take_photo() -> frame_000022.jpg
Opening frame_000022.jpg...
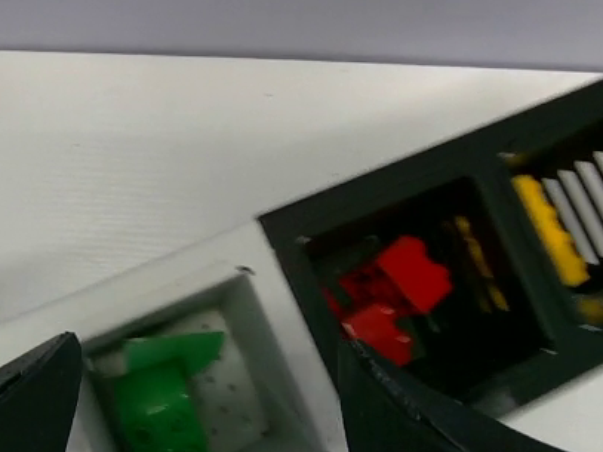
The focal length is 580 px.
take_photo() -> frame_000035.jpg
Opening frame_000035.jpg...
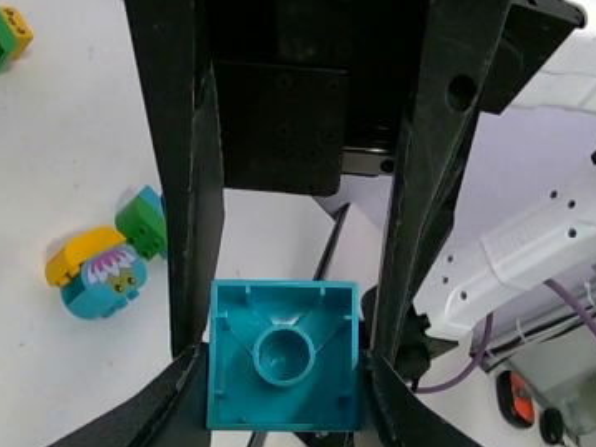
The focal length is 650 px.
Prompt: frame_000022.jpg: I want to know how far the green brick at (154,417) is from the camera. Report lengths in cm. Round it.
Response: 24

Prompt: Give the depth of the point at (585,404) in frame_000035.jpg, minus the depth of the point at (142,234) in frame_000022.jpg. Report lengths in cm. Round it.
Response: 72

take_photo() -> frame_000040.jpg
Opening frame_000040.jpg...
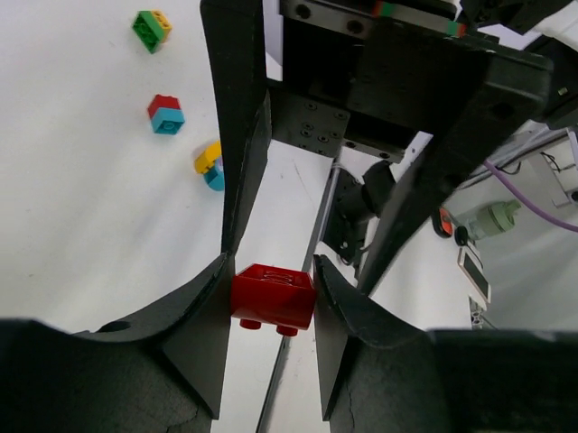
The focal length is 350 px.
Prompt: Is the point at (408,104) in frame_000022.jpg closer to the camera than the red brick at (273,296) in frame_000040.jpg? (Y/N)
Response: N

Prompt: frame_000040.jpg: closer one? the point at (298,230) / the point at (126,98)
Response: point at (126,98)

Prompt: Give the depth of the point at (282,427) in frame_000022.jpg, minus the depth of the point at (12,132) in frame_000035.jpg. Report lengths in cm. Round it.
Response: -29

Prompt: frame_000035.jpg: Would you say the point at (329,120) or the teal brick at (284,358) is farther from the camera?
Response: point at (329,120)

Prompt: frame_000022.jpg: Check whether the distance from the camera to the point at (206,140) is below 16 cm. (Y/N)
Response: N

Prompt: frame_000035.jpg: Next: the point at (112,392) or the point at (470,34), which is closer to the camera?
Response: point at (470,34)

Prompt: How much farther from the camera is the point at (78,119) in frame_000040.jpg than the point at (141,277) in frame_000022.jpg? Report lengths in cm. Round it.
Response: 20

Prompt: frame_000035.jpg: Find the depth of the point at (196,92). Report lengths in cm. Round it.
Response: 17

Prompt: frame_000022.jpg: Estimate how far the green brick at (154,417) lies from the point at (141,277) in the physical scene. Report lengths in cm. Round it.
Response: 8

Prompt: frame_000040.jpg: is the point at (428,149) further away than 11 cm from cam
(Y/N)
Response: Y

